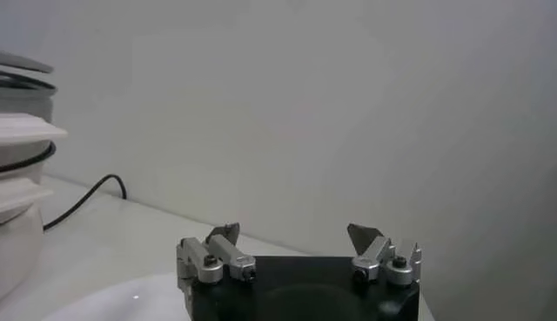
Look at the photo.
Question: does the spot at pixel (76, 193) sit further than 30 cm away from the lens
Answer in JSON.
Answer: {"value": true}

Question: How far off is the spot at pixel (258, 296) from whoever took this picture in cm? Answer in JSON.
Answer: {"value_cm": 12.9}

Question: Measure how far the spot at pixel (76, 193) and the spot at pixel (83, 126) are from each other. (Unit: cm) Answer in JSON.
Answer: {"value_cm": 14.1}

